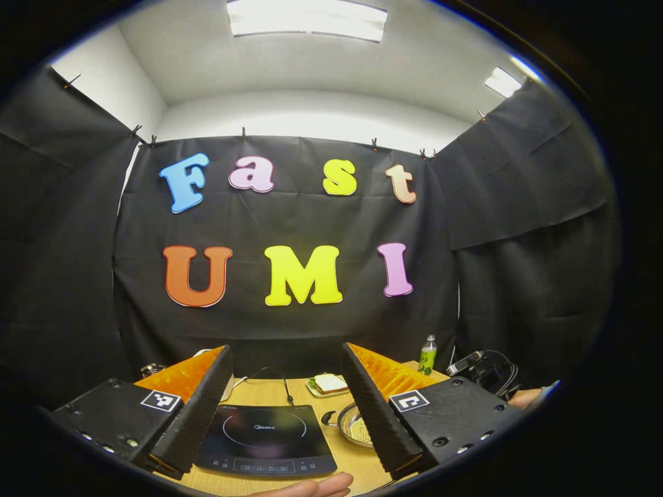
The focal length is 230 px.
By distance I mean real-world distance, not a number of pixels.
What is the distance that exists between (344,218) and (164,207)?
2.905 feet

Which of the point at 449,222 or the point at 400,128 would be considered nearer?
the point at 449,222

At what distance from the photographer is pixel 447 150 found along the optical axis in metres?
1.13

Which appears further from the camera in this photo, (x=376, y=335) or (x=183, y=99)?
(x=183, y=99)

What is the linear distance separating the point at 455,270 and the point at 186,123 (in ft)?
7.02

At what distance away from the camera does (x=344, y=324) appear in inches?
35.49

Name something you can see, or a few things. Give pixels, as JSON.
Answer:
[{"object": "cooktop", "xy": [265, 438]}, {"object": "pot", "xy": [347, 423]}]

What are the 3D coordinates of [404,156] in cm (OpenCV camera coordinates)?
(48.0, -64.4, 122.5)

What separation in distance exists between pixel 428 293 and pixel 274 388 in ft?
2.79

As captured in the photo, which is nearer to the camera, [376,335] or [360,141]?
[376,335]

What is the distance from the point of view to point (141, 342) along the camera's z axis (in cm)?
61.1

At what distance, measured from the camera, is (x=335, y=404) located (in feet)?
1.69

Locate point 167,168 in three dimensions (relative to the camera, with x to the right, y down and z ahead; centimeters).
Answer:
(-85.6, -51.0, 87.1)

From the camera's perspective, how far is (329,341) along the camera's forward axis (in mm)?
859

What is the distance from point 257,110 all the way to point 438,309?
1.88 m

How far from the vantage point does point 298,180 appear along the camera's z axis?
1.03 metres

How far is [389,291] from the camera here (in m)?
0.98

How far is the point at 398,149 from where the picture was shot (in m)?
1.25
